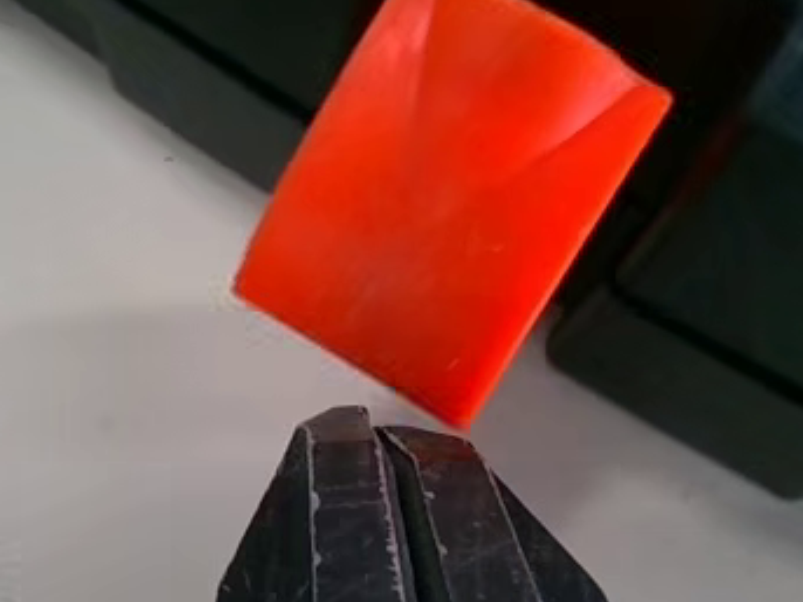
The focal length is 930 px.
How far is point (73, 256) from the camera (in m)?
0.131
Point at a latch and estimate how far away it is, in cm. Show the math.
Pixel: (450, 190)
Opposite edges: (340, 356), (552, 13)
Span in pixels = √((552 - 340)² + (356 - 13)²) = 403 px
True span ≈ 3.3 cm
Distance from the camera = focal length × true span / span in pixels = 930 × 3.3 / 403 = 7.6 cm
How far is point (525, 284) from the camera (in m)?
0.077
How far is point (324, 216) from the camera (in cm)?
8.2
